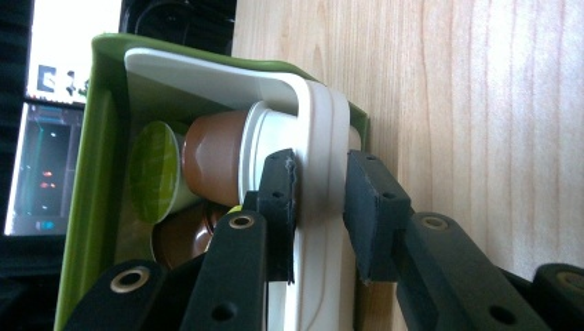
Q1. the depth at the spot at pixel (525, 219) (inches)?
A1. 3.8 in

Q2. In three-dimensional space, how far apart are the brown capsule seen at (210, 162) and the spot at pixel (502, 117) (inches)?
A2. 4.2 in

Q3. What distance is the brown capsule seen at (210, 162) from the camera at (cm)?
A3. 10.9 cm

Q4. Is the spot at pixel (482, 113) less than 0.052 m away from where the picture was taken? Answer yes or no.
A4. no

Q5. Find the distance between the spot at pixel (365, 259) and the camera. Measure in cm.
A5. 7.8 cm

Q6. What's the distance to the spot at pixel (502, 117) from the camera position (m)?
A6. 0.106 m

